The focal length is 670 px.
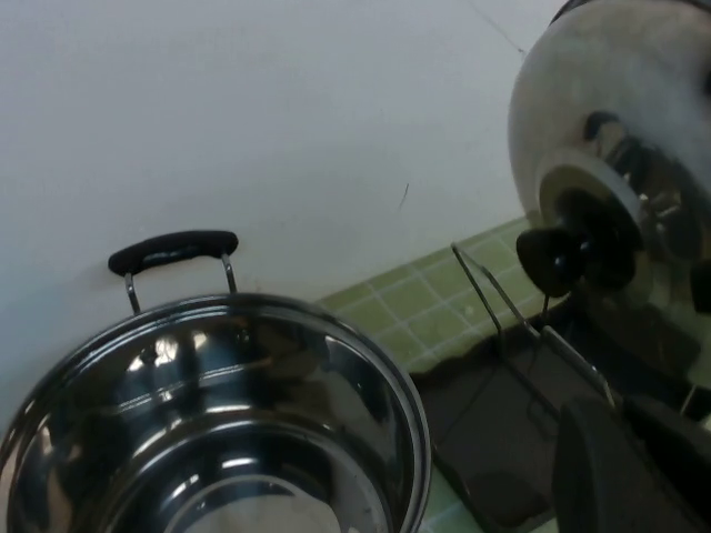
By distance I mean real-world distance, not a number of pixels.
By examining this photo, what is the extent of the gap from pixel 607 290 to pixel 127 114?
289 mm

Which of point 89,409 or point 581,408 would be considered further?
point 89,409

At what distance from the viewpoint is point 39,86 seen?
37.3 cm

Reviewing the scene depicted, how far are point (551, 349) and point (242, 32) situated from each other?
0.367m

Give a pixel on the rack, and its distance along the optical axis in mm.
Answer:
(500, 426), 531 mm

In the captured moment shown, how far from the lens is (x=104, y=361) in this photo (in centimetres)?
43.6

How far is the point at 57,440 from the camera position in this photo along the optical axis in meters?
0.414

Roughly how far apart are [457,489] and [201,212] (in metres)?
0.274

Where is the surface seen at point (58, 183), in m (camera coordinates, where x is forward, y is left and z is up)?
(0.417, 0.181, 0.057)

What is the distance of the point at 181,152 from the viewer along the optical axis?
0.441 meters

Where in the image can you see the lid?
(604, 121)

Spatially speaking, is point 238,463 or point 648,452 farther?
point 238,463

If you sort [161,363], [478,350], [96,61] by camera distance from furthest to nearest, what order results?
1. [478,350]
2. [161,363]
3. [96,61]

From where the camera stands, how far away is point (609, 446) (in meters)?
0.091

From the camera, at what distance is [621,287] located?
312 millimetres

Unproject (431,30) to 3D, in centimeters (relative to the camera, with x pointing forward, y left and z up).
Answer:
(46.5, -5.5, 16.9)

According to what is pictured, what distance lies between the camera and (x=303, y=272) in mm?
579

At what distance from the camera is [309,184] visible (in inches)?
20.15
